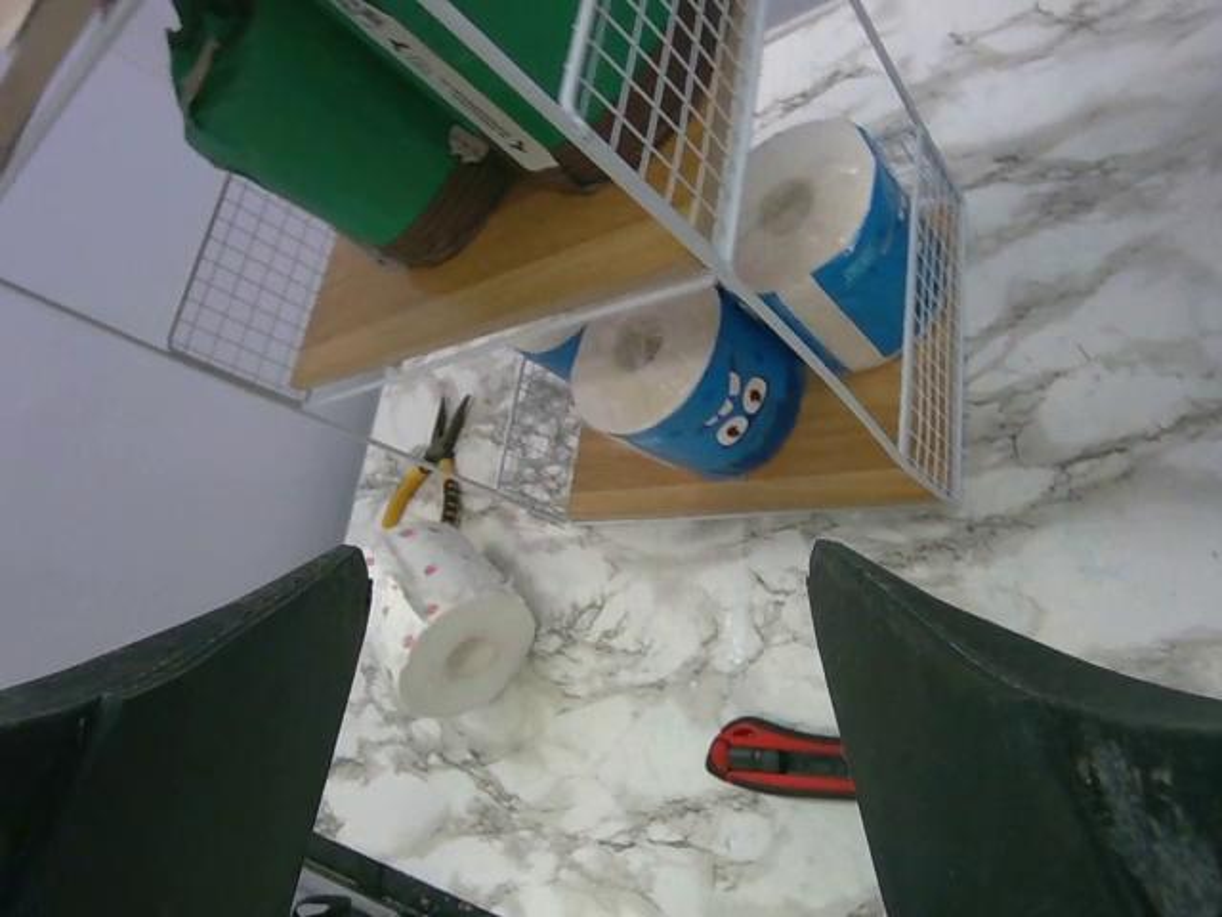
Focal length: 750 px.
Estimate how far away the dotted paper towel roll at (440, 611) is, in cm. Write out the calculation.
Physical span ≈ 15.1 cm
Edges: (400, 530), (486, 702)
Apparent span = √((486 - 400)² + (702 - 530)²) = 192 px
Distance from the camera = focal length × physical span / apparent span = 750 × 15.1 / 192 = 59.0 cm
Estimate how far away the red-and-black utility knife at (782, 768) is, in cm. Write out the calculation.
Physical span ≈ 3.6 cm
Edges: (776, 793), (792, 730)
Apparent span = √((792 - 776)² + (793 - 730)²) = 65 px
Distance from the camera = focal length × physical span / apparent span = 750 × 3.6 / 65 = 41.5 cm
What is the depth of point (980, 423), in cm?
41.9
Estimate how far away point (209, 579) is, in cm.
77.1
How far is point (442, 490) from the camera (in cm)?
74.1
